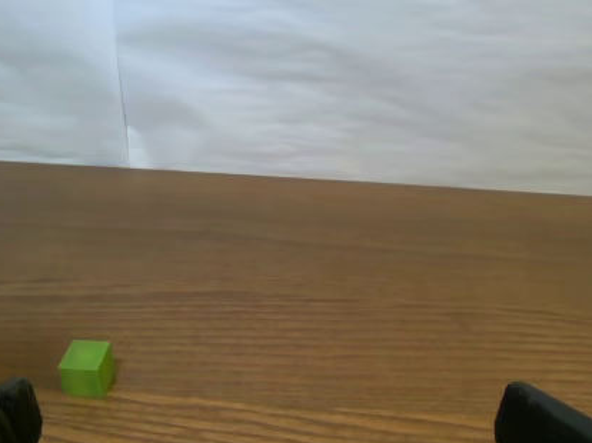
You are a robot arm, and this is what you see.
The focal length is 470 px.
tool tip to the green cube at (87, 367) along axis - 16 centimetres
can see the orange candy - no
